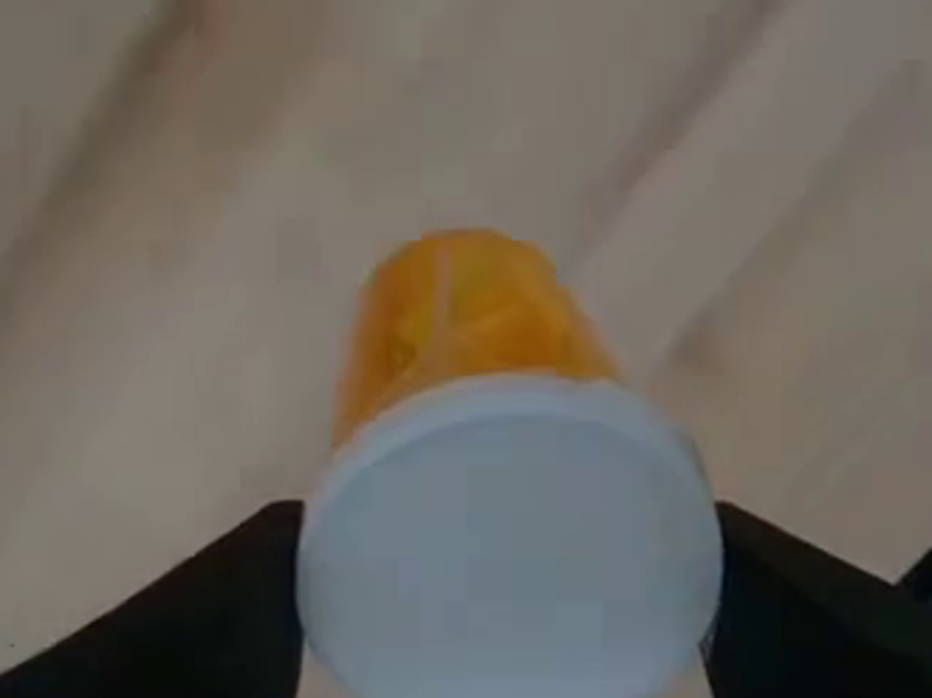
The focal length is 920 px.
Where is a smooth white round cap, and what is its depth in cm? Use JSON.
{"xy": [512, 538], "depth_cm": 9.0}
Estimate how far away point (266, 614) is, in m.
0.085
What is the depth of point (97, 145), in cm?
24.8
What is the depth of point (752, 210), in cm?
28.8
